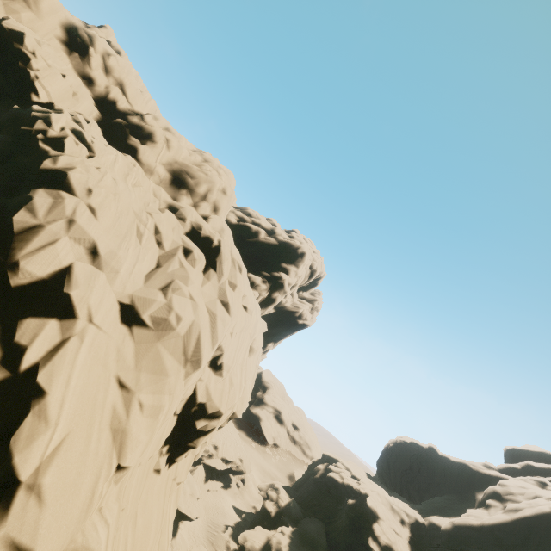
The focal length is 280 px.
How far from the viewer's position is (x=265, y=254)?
38.6m

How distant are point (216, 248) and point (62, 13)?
23.8m

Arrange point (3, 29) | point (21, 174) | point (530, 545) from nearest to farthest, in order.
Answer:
1. point (21, 174)
2. point (3, 29)
3. point (530, 545)

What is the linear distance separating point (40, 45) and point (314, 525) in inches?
2517

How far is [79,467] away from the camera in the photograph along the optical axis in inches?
335

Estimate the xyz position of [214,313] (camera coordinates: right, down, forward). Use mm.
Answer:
(-3570, 2253, 16203)

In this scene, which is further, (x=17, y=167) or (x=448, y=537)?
(x=448, y=537)

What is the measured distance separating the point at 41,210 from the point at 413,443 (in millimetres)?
77582

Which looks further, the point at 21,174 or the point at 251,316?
the point at 251,316

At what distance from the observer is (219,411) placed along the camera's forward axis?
16984mm

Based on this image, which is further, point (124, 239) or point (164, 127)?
point (164, 127)

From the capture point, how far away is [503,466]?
51.3 metres

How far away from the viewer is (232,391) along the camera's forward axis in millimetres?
18312

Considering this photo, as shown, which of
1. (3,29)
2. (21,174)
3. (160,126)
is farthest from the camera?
(160,126)

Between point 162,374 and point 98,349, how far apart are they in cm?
278

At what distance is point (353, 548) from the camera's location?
125 ft

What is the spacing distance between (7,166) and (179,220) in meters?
9.13

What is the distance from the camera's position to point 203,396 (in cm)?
1620

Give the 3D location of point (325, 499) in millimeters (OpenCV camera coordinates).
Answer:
(8872, 39507, 48531)

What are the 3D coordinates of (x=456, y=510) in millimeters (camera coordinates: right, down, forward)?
(29560, 38267, 44938)

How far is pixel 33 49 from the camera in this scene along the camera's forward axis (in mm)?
17891

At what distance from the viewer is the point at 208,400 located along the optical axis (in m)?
16.5

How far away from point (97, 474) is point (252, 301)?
14095mm
